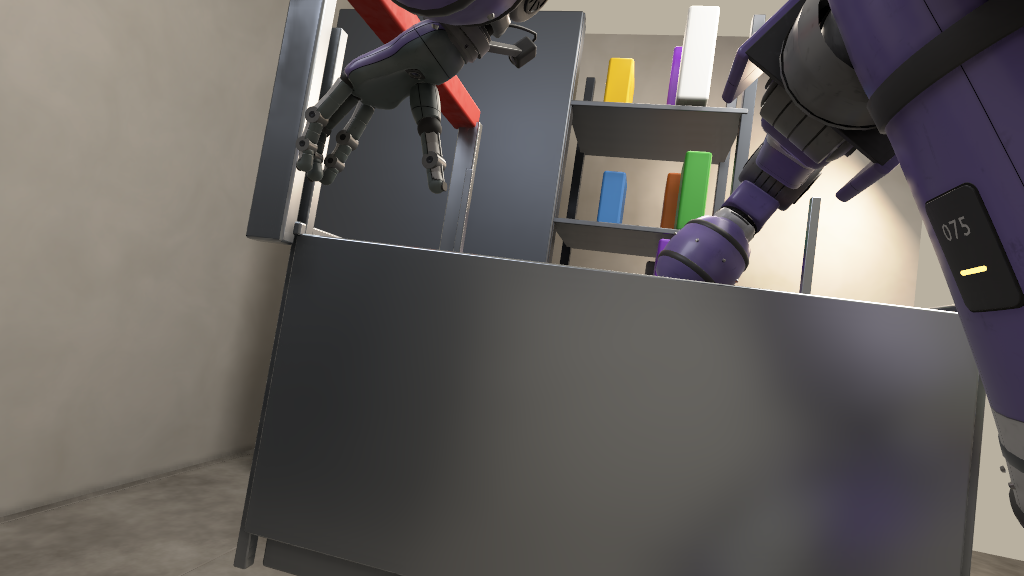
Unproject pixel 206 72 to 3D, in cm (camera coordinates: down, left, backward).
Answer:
(-94.7, 134.3, -239.4)

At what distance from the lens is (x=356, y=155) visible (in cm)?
265.5

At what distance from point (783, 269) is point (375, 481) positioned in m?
3.113

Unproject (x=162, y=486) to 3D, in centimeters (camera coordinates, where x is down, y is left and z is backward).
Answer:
(83.7, 147.4, -229.6)

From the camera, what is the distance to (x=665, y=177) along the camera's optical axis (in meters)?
3.441

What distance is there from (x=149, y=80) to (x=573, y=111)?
1.750 m

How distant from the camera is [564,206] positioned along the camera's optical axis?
3.567m

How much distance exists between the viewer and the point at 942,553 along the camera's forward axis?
0.565m

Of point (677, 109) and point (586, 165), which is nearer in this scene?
point (677, 109)

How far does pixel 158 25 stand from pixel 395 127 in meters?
0.994

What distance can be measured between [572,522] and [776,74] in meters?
0.525

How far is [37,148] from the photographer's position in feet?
5.859

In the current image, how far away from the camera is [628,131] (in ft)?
8.717

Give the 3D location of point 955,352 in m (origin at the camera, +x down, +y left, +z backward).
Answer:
(0.069, -0.473, -0.580)

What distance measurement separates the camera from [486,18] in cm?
40.8

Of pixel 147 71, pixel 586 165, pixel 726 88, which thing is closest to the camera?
pixel 726 88

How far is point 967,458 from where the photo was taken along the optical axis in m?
0.568

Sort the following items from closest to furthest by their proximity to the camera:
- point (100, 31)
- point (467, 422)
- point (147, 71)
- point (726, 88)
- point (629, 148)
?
point (726, 88) < point (467, 422) < point (100, 31) < point (147, 71) < point (629, 148)

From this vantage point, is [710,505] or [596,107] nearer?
[710,505]

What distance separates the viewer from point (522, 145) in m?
2.471

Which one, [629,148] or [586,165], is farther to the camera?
[586,165]

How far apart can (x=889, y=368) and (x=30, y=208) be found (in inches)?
92.52

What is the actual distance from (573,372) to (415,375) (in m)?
0.207
